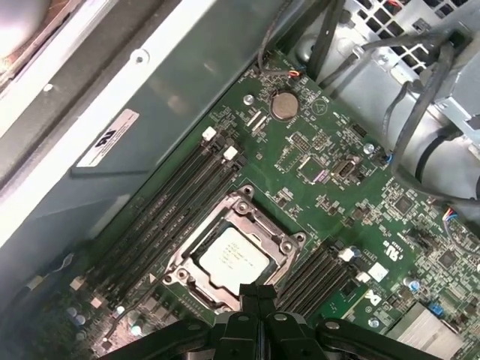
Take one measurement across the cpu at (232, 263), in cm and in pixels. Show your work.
Actual size ≈ 4.3 cm
Opposite edges: (214, 284), (250, 243)
Apparent size = √((250 − 214)² + (284 − 243)²) = 55 px
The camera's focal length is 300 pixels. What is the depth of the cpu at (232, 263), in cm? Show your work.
Distance from the camera = focal length × actual size ÷ apparent size = 300 × 4.3 ÷ 55 = 23.5 cm
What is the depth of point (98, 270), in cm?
23.5
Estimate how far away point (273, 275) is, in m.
0.236
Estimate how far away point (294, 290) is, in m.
0.240
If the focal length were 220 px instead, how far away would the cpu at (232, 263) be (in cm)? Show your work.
Distance from the camera = focal length × actual size ÷ apparent size = 220 × 4.3 ÷ 55 = 17.2 cm
